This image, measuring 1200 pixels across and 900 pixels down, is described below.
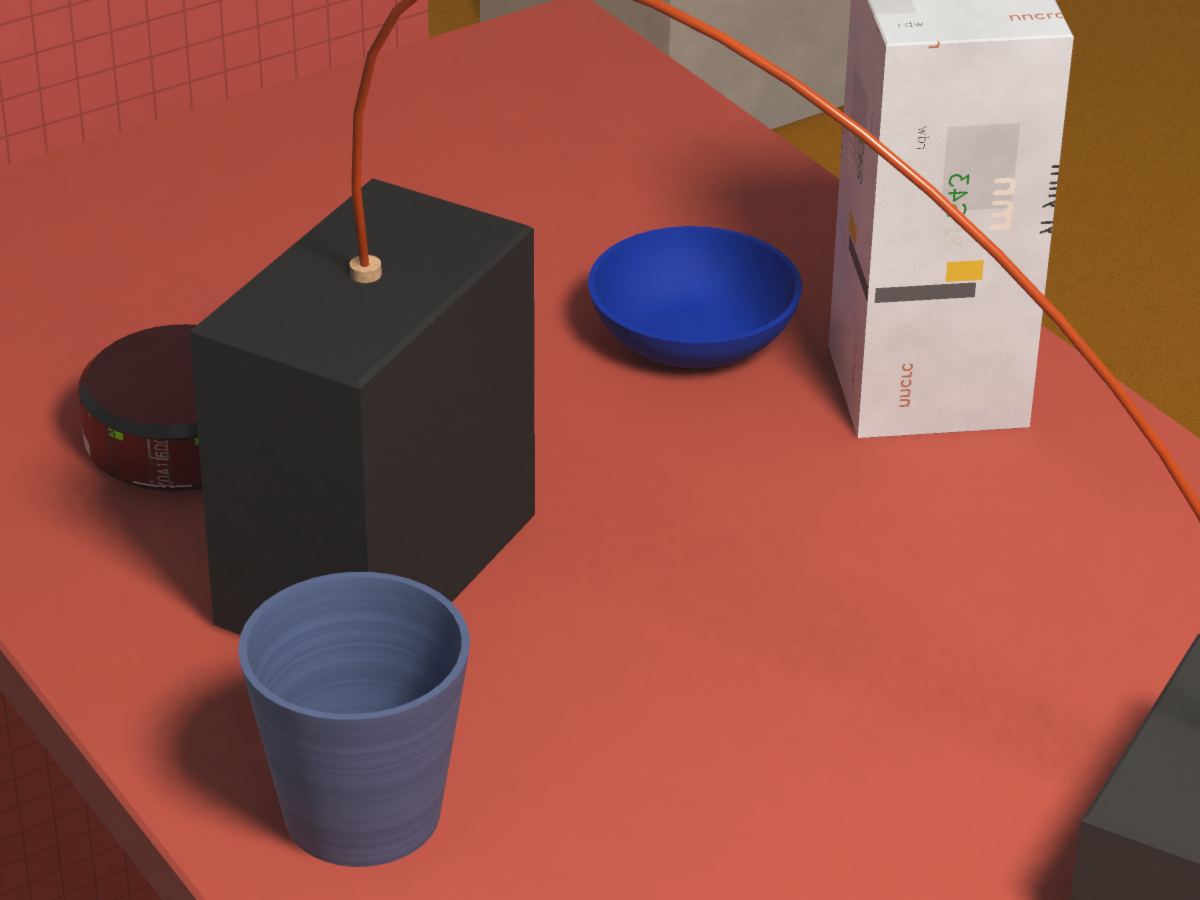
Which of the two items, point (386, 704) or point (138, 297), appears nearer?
point (386, 704)

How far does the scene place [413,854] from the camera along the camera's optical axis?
3.767 ft

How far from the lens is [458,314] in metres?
1.192

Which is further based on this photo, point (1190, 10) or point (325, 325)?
point (1190, 10)

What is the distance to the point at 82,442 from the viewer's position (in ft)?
4.450

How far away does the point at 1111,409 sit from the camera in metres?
1.384

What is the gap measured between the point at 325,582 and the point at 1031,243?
14.09 inches

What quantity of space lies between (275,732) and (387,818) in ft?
0.181

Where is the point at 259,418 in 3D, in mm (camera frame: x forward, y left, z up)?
(1174, 130, 12)

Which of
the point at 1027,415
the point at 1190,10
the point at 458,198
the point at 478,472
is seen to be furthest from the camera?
the point at 1190,10

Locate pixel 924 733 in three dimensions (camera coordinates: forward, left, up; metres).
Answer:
(1.206, -0.127, -0.111)

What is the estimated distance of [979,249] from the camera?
131.2 cm

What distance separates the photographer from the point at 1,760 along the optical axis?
2.005 m

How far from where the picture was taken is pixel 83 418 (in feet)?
4.372

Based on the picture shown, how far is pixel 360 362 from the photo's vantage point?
1.149 m

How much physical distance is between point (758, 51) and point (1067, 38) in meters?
2.027

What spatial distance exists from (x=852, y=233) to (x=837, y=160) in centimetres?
196.4
